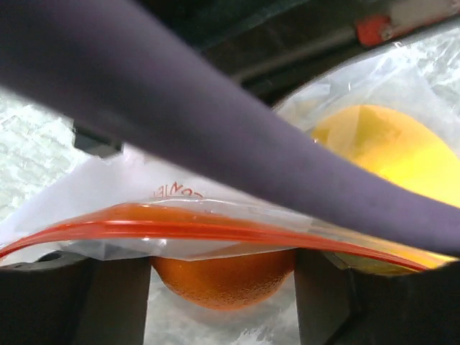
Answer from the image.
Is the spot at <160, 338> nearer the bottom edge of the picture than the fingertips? yes
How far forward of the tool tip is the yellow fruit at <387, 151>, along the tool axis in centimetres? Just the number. 0.6
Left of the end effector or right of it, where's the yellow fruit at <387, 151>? right
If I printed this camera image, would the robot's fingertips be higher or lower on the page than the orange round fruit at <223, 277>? higher
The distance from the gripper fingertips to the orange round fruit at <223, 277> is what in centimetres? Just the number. 4.1
